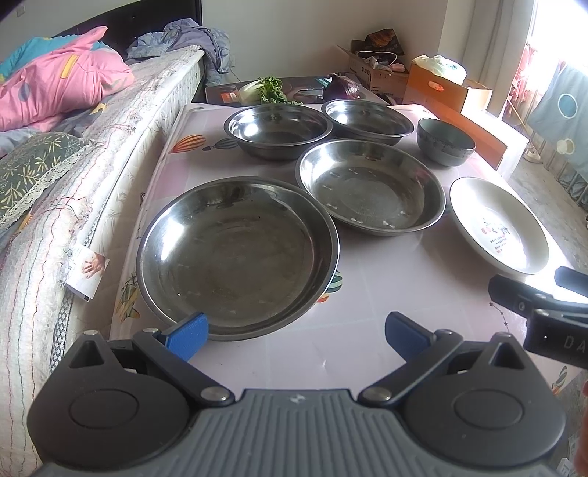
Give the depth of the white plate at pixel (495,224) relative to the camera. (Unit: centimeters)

That's 32.8 centimeters.

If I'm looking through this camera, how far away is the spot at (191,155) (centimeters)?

Looks like 40.9 centimeters.

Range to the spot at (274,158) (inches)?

Maybe 15.0 inches.

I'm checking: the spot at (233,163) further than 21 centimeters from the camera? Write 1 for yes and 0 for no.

1

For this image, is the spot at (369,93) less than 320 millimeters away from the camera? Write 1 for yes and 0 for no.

0

